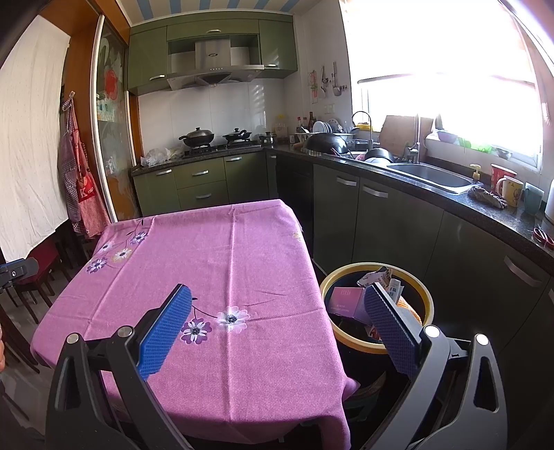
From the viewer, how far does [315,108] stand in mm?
1842

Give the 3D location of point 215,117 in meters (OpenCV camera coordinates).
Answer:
(-0.647, -1.227, 2.075)

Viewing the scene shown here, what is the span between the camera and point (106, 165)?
43.96 inches

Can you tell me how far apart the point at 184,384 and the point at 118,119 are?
2000 millimetres

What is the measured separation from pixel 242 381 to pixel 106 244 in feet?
1.974

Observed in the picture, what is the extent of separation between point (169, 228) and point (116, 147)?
1.365m

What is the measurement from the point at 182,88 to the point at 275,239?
228.0 centimetres

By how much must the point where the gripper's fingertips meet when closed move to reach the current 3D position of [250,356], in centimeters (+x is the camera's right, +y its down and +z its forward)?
(-3.0, 12.2, 10.0)

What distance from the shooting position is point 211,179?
6.087ft

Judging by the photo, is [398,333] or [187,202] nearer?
[398,333]

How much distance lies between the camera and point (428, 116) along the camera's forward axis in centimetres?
88.3

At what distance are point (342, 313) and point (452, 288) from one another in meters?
0.457

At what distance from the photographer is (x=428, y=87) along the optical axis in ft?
2.632

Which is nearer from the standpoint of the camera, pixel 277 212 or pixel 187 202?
pixel 277 212

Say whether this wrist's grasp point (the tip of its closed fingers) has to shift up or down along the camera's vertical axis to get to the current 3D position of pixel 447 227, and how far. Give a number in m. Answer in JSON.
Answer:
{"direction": "up", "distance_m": 0.040}

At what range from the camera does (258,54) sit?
1661 mm

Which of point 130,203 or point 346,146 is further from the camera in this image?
point 130,203

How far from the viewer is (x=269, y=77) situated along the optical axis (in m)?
2.020

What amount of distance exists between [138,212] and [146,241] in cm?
150.3

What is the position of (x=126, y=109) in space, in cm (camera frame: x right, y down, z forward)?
(-142.1, -114.2, 144.3)

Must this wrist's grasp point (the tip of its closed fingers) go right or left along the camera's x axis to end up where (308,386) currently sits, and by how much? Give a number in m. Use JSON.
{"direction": "right", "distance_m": 0.037}

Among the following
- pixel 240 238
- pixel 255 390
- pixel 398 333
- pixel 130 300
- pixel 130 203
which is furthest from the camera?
pixel 130 203

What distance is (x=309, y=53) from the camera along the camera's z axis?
1.624 metres

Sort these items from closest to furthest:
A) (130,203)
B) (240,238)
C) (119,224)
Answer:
(240,238), (119,224), (130,203)

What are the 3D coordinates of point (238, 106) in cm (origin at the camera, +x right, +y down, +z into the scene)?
(-40.2, -138.5, 211.2)

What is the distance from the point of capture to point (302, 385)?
0.188 metres

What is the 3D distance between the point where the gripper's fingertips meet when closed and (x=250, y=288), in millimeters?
231
